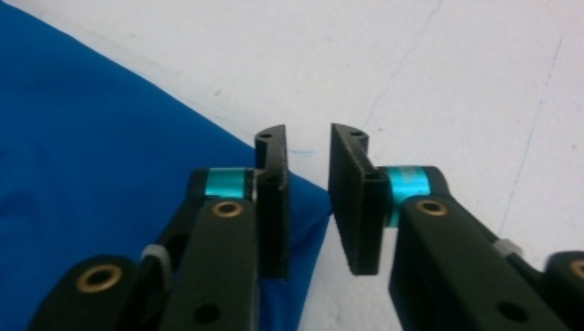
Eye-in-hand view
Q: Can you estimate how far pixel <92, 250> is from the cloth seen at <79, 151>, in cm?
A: 5.3 cm
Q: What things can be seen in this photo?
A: A black two-fingered gripper, a piece of blue cloth and a whitish surface with faint marks are in view.
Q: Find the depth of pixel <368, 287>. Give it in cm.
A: 13.5 cm
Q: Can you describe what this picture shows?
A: A black robotic gripper with shiny teal bands is positioned over the corner of a blue cloth lying on a pale, lightly marked surface.
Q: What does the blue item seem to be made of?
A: It seems to be made of fabric.
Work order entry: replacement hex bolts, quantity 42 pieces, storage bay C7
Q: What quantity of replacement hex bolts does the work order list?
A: 42 pieces
